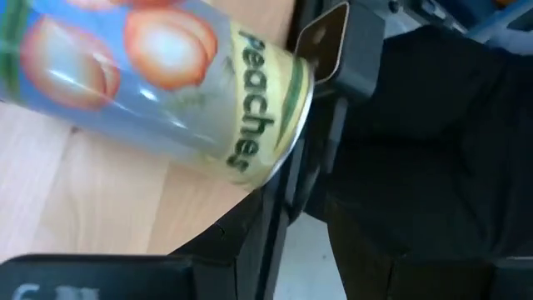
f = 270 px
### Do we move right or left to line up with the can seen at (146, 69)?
left

